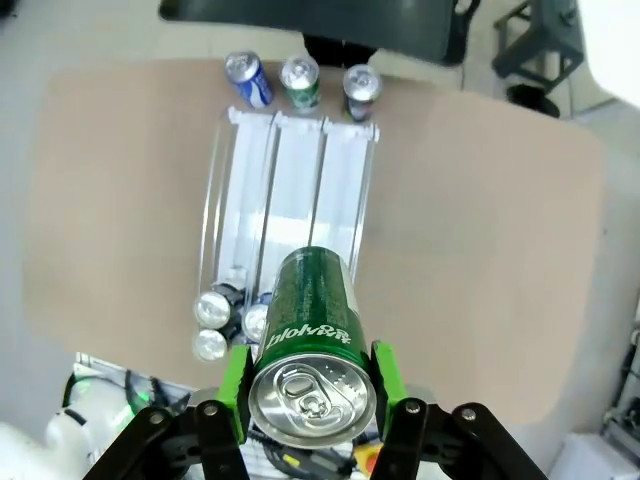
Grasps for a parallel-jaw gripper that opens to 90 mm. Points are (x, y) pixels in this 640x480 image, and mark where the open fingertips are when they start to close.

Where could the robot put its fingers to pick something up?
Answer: [[225, 87], [268, 60]]

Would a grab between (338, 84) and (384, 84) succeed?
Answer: Yes

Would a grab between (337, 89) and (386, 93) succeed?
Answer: Yes

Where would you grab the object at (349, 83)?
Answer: [[336, 85], [386, 96]]

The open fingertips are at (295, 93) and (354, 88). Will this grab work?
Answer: No

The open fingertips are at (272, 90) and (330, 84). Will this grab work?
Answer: Yes

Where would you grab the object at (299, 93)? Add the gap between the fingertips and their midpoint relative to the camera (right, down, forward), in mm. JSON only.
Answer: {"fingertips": [[276, 85], [325, 73]], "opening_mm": 71, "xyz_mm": [-27, -234, 464]}

